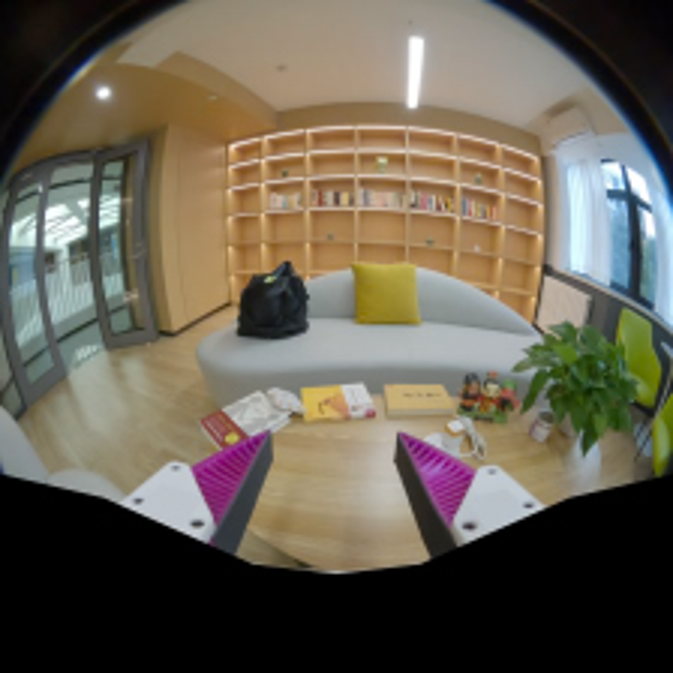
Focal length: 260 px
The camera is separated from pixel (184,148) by 1.678 meters.
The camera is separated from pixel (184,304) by 2.338 meters.
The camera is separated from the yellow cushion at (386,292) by 1.511 meters.
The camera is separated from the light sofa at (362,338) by 1.345 meters.
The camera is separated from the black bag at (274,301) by 1.223 meters.
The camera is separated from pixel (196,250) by 2.373 meters.
